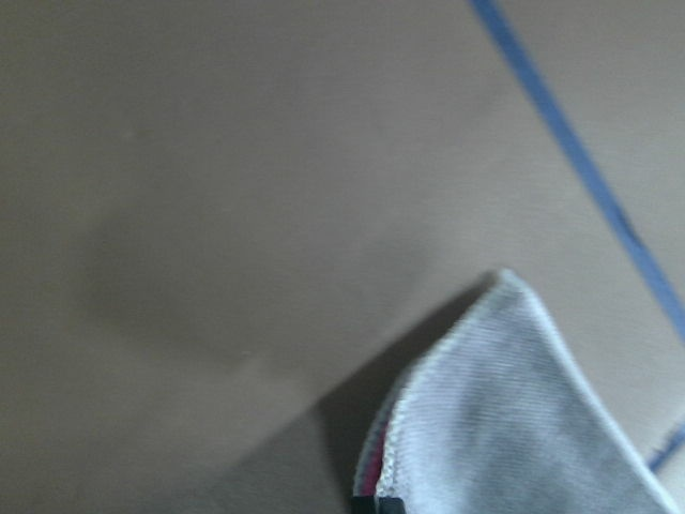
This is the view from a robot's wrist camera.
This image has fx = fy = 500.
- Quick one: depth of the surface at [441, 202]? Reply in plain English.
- The camera is separated from the surface at [441, 202] by 20.1 centimetres.
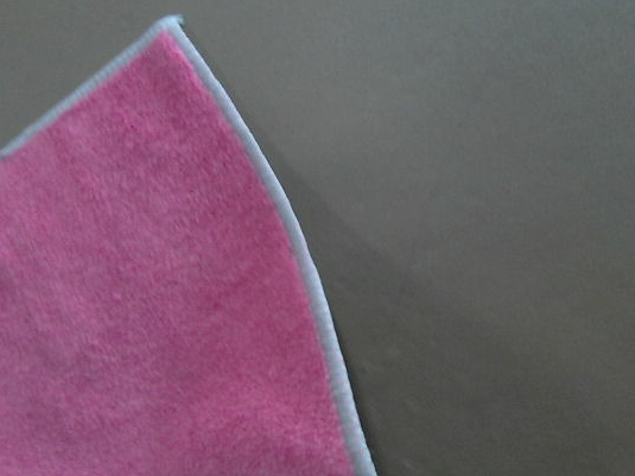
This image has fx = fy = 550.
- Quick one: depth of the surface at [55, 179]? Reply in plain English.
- The camera is separated from the surface at [55, 179] by 26.5 centimetres.
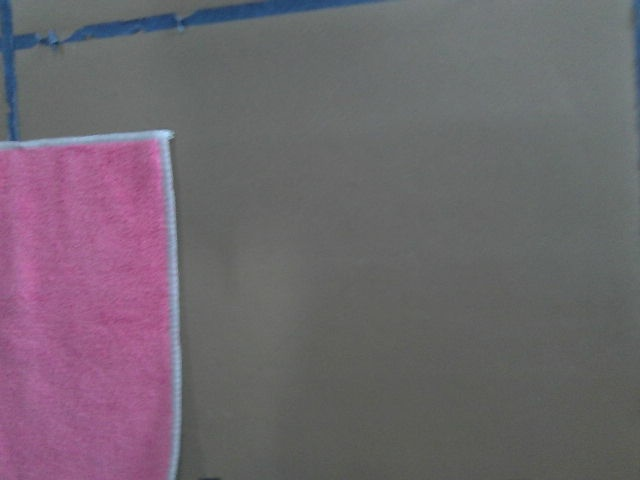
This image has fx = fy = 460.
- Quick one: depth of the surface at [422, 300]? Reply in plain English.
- The camera is separated from the surface at [422, 300] by 27.3 centimetres.
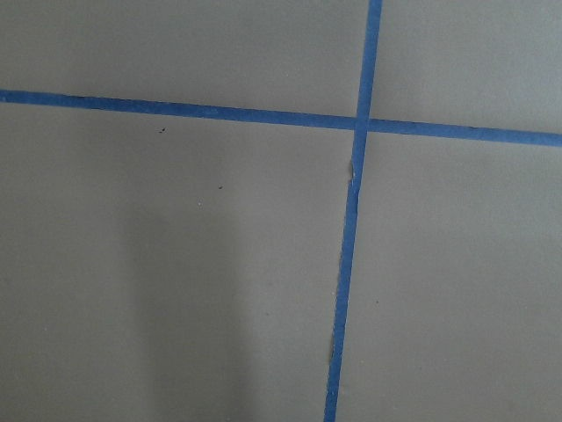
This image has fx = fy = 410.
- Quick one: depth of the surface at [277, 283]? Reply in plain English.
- The camera is separated from the surface at [277, 283] by 34.3 centimetres.
